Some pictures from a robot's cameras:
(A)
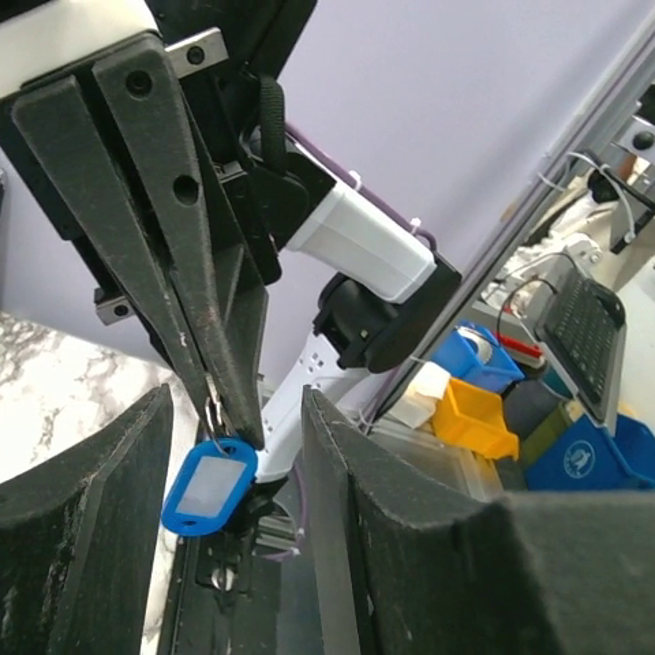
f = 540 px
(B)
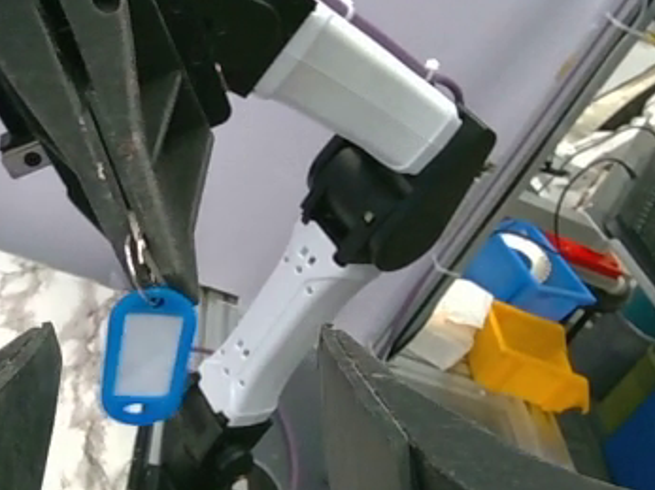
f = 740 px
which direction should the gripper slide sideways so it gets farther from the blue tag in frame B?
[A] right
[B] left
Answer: A
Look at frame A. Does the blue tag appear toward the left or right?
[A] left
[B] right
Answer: A
